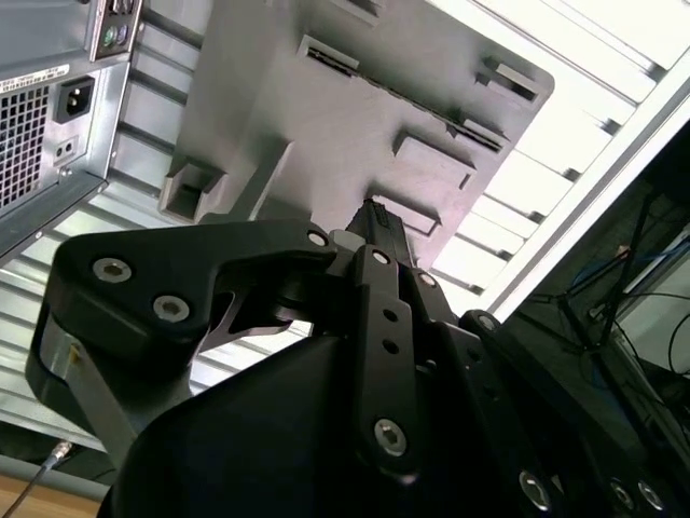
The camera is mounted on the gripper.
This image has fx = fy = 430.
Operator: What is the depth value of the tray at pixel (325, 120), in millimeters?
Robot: The camera is 293 mm from the tray at pixel (325, 120).
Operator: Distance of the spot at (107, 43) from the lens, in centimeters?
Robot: Estimated at 23.9 cm.
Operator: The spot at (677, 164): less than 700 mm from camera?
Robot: nope
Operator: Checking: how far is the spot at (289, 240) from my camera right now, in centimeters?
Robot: That's 10.9 cm.
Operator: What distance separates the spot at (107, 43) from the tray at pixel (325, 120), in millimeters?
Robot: Straight line: 135 mm.
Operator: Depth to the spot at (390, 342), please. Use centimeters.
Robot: 8.6 cm, roughly.
